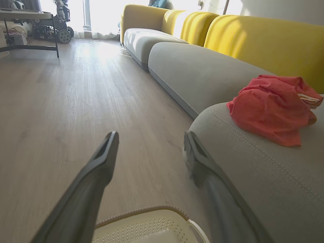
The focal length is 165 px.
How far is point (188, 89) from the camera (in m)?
1.069
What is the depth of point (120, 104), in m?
1.199
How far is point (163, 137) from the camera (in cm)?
93.6
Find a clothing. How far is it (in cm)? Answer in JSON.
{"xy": [271, 107], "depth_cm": 41.0}
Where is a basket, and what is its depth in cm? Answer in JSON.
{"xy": [143, 225], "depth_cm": 42.6}
